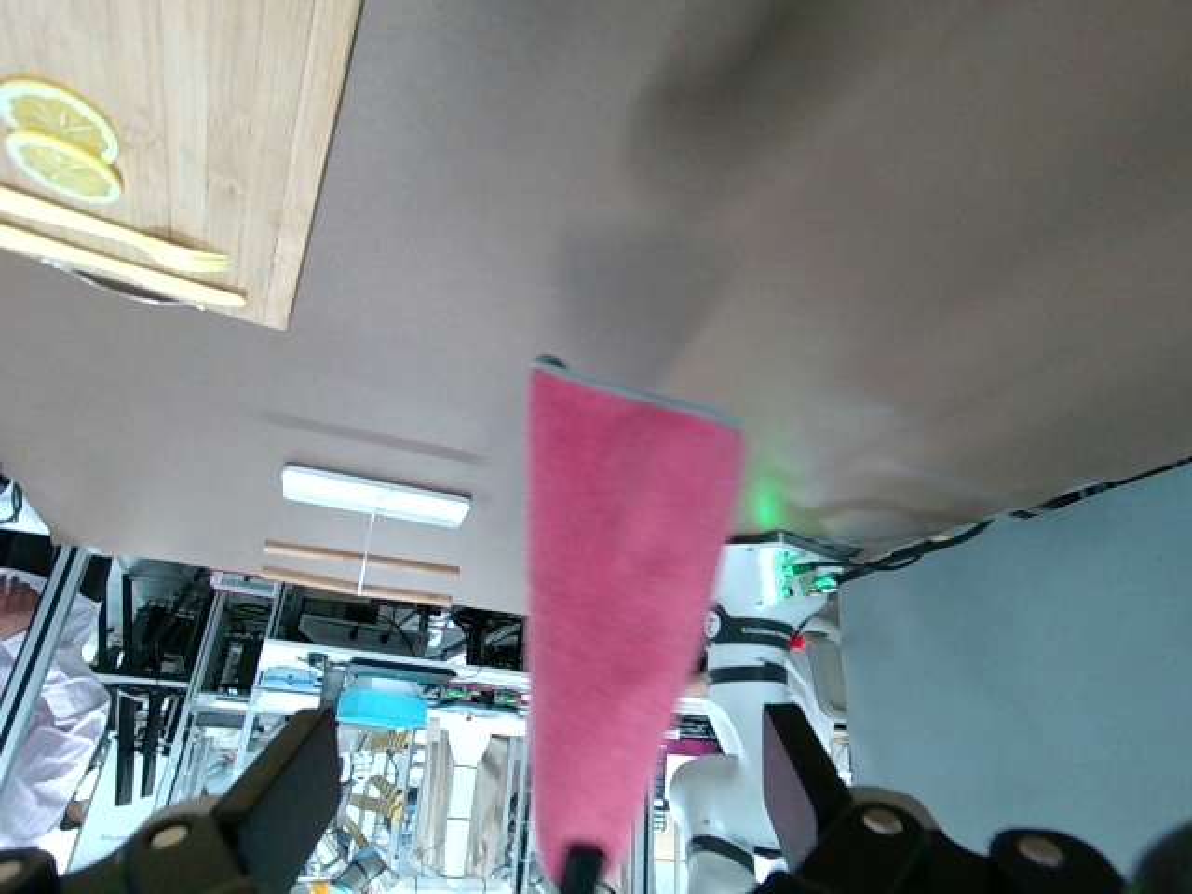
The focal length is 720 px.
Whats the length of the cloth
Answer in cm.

Around 19.3 cm long.

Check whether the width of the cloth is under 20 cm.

yes

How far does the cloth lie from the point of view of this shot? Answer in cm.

Looks like 32.5 cm.

